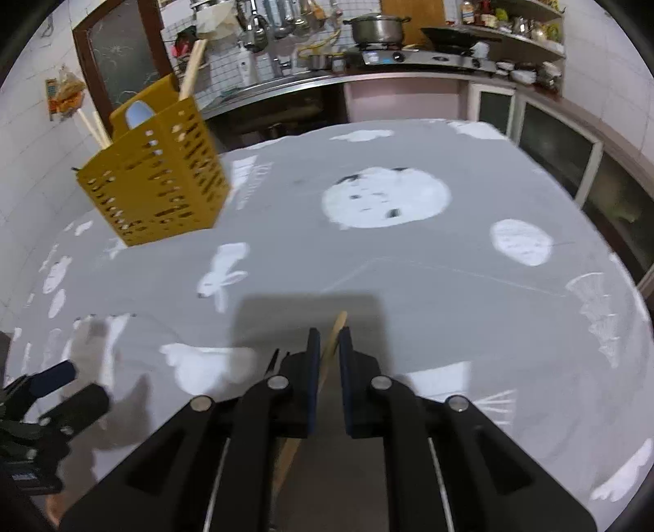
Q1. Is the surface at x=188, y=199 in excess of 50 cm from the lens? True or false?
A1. false

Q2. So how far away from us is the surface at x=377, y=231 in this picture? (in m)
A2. 0.188 m

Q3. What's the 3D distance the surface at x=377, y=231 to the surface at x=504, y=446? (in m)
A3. 0.165 m

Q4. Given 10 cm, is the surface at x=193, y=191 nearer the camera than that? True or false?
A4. false

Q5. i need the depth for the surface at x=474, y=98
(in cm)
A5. 80.3 cm

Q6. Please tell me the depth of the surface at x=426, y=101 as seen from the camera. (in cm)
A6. 87.6 cm

